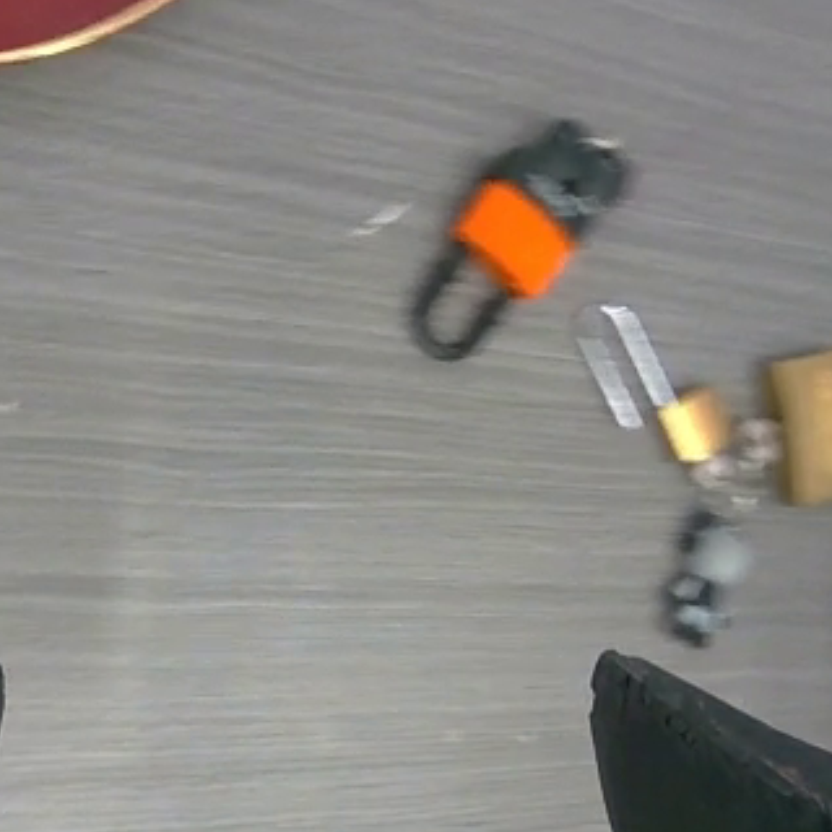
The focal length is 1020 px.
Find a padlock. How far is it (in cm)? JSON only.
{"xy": [536, 201], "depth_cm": 39.3}
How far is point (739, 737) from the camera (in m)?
0.10
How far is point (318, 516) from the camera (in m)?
0.38
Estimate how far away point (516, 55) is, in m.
0.41
